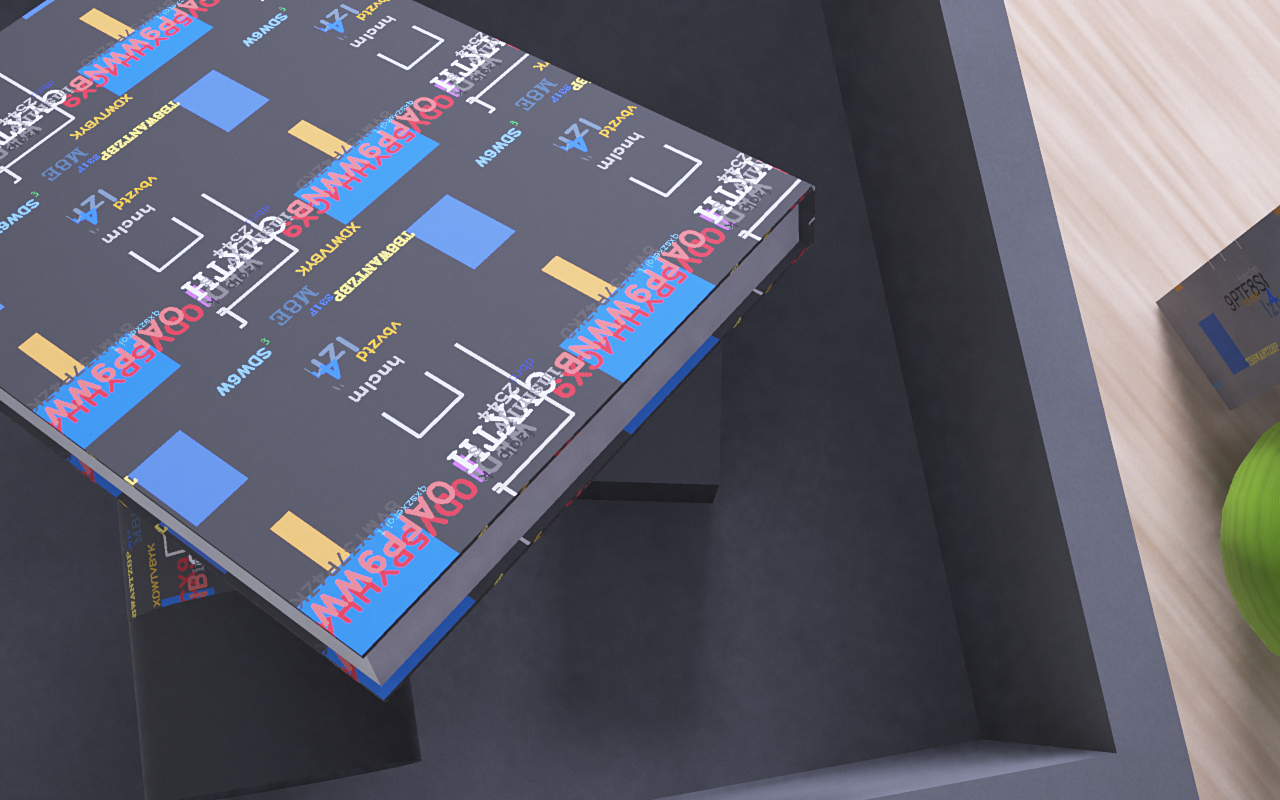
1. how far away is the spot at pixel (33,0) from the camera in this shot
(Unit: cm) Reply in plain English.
The range from the camera to the spot at pixel (33,0) is 44.5 centimetres.
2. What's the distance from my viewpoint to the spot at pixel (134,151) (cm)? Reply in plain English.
The range from the camera to the spot at pixel (134,151) is 30.1 centimetres.
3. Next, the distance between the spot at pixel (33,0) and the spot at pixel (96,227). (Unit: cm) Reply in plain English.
The straight-line distance between the spot at pixel (33,0) and the spot at pixel (96,227) is 19.5 centimetres.
